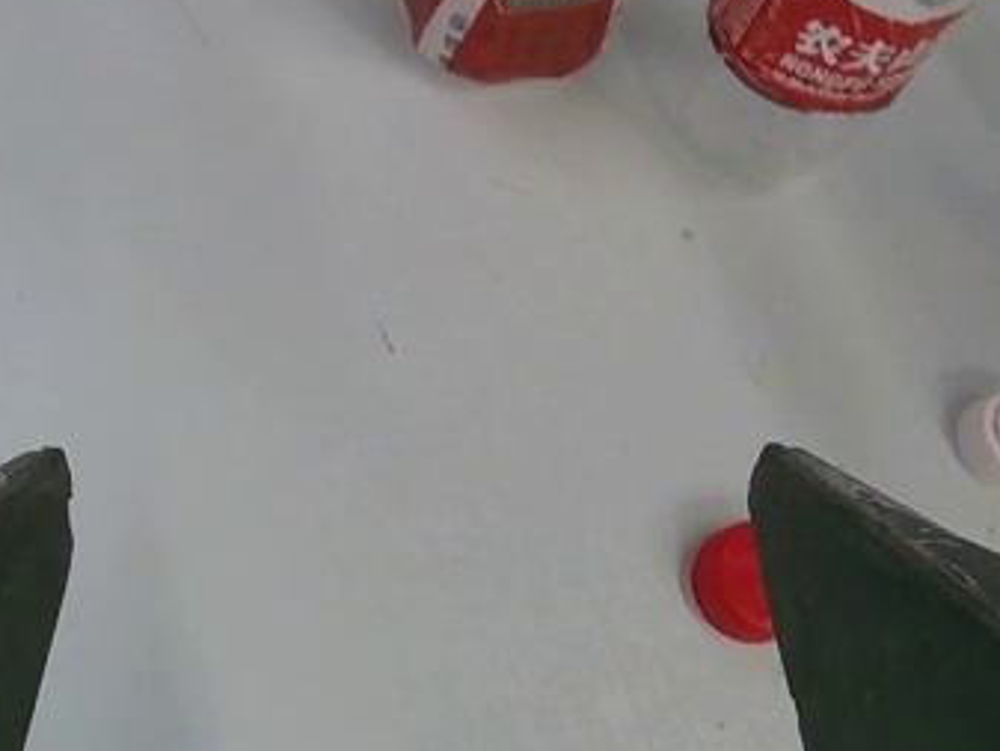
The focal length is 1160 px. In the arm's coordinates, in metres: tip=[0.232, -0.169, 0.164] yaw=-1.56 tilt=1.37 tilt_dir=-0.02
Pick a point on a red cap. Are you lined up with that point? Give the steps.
Red cap: pixel (728, 583)
Spot straight below the gripper: (303, 709)
Error right in the picture ≈ 0.108 m
Error up in the picture ≈ 0.034 m
Picture right, in the arm's axes = (cos(yaw), sin(yaw)) = (cos(-1.56), sin(-1.56)) = (0.011, -1.000)
Picture up, in the arm's axes = (-sin(yaw), cos(yaw)) = (1.000, 0.011)
Move = error right * picture right + error up * picture up = 0.108 * (0.011, -1.000) + 0.034 * (1.000, 0.011) = (0.035, -0.108) m
New position = tip + move = (0.232, -0.169) + (0.035, -0.108) = (0.267, -0.277) m
Length of the move = sqrt(0.035^2 + (-0.108)^2) = 0.114 m
Lined up (within 0.02 m)? 0.114 >= 0.02, so no
